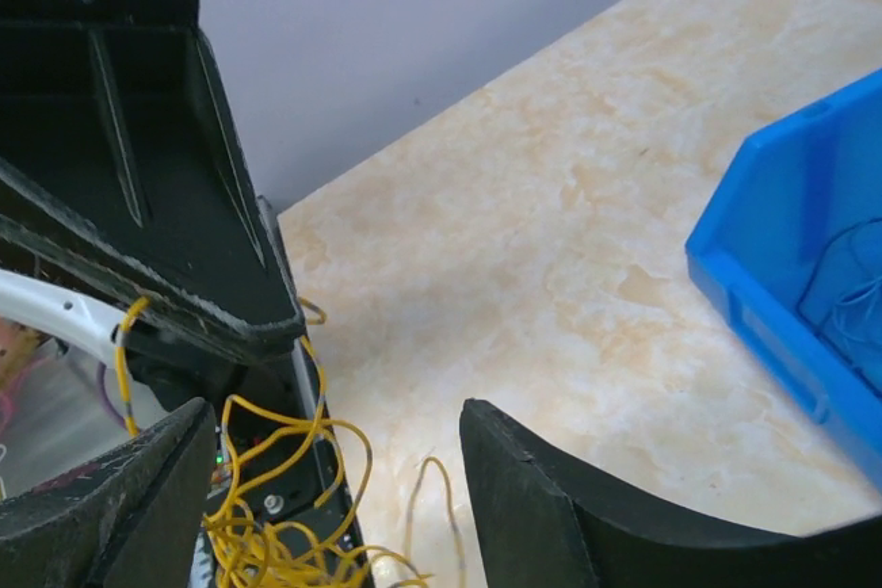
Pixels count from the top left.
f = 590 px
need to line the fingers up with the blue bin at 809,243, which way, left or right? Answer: Should be right.
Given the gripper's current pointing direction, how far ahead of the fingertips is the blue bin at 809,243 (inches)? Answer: Estimated 6.8 in.
